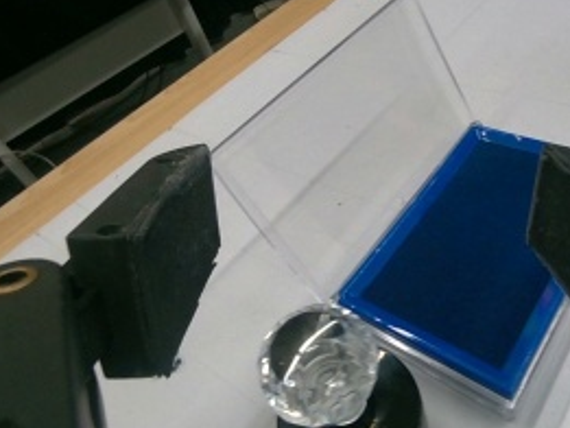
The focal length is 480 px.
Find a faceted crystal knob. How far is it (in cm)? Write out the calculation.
Location: (319, 357)
Opposite edges: (319, 306), (319, 426)
Span in the image = 426 - 306 = 120 px
Real span ~ 3.2 cm
Distance from the camera = focal length * real span / span in the image = 480 * 3.2 / 120 = 12.8 cm
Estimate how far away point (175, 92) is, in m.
0.443
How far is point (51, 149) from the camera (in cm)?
156.0
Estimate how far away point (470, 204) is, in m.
0.233
